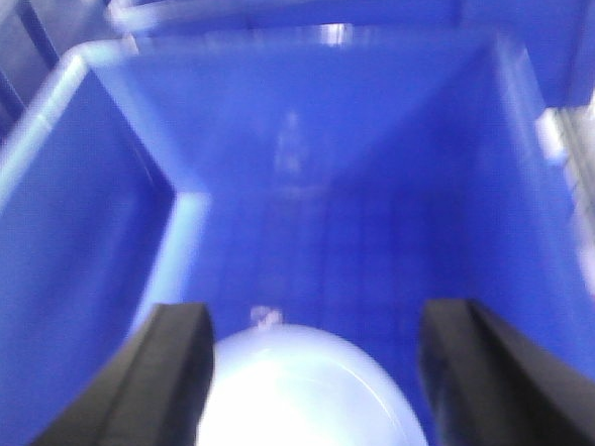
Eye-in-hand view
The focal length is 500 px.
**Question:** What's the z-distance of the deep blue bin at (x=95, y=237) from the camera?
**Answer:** about 43 centimeters

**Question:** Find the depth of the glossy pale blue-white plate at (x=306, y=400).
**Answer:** about 35 centimeters

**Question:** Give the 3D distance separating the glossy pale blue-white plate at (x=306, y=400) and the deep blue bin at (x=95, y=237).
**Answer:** about 22 centimeters

